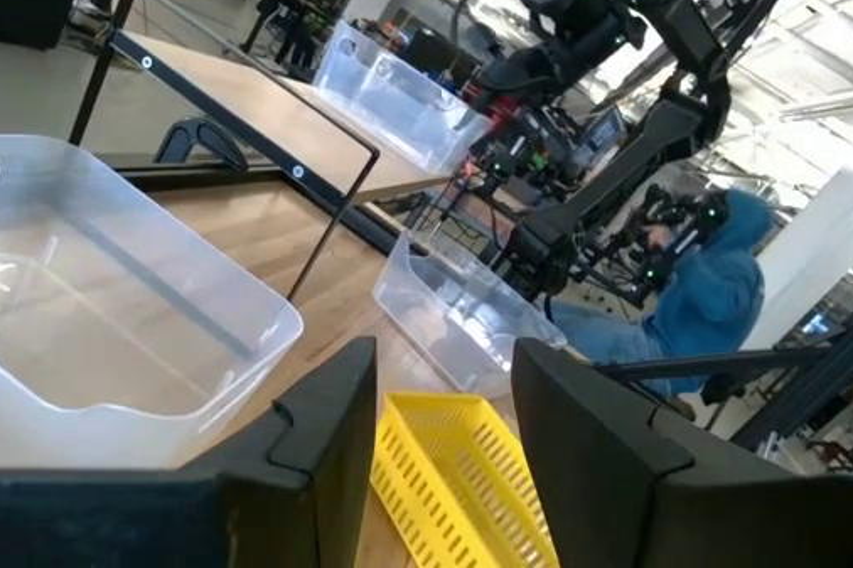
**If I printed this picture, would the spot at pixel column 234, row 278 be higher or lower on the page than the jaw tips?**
Higher.

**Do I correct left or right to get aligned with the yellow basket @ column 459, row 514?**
Right.

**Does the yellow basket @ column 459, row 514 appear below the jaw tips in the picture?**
Yes.

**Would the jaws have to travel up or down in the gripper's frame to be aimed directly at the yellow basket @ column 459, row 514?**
Down.

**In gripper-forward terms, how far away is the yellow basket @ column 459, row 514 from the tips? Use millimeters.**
137mm.

